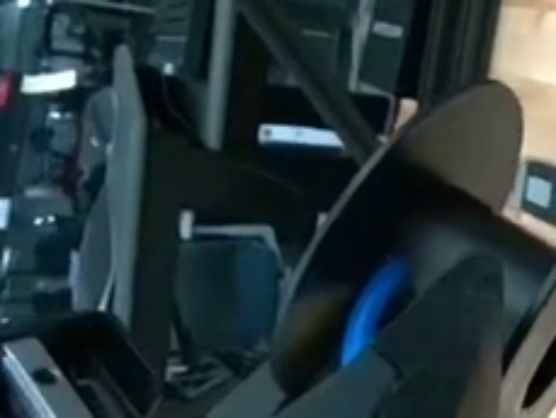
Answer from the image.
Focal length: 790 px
Question: How much distance separates the camera from the spot at 270,217? Use cm. Just the number.
Answer: 97.6

Question: How far are the spot at 83,416 and the spot at 127,137 from each other? Use cm. Just the number.
Answer: 87.5

Question: Is the spot at 297,42 less than 40 centimetres out from the lens?
Answer: no

Question: Say the depth of the spot at 30,339. Use cm. Just the number.
Answer: 23.4

Question: The spot at 27,23 nearer to the lens than the spot at 127,137?
Answer: no

Question: How far is the spot at 83,416 from me, looking through this camera? Use cm. Just the number.
Answer: 22.0

Question: How much is the distance from the spot at 450,392 to the spot at 297,42? Use cm. Just the number.
Answer: 45.2

